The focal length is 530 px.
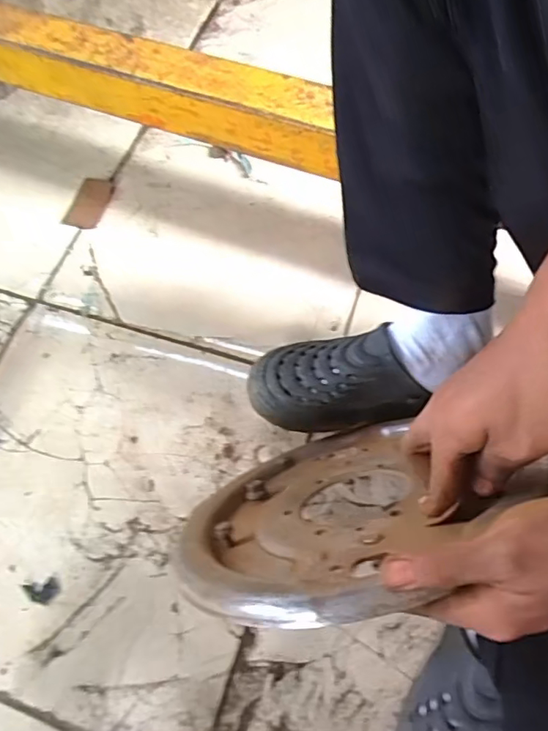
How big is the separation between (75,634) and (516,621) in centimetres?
41.8

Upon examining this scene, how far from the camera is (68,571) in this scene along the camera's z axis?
1.764 feet

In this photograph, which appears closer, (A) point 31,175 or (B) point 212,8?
(A) point 31,175

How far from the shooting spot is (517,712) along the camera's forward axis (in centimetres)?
37.9

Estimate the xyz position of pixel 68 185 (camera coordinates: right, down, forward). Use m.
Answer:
(-0.292, -0.255, 0.758)

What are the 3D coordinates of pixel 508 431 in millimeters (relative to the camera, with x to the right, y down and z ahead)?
(123, 35, 281)

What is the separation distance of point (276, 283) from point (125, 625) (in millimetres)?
422

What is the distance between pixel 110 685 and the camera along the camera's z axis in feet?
1.621

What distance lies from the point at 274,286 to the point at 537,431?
454 millimetres

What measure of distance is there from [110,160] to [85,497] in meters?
0.499

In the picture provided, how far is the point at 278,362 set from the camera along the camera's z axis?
0.564 meters

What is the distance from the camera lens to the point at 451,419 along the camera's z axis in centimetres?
30.7

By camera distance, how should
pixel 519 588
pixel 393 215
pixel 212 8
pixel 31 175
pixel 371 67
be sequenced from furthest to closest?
pixel 212 8 → pixel 31 175 → pixel 393 215 → pixel 371 67 → pixel 519 588

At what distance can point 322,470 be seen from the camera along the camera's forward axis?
51.4cm

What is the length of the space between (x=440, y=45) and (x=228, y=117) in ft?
1.026

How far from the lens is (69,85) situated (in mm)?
666

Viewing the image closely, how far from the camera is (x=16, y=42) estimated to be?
65.1 cm

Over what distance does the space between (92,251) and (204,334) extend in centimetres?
19.6

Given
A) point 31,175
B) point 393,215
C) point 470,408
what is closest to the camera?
point 470,408

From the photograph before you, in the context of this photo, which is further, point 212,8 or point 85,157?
point 212,8

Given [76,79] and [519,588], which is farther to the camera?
[76,79]

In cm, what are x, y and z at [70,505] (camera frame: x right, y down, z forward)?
(-21.6, 14.8, 56.7)

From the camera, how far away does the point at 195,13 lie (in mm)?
914
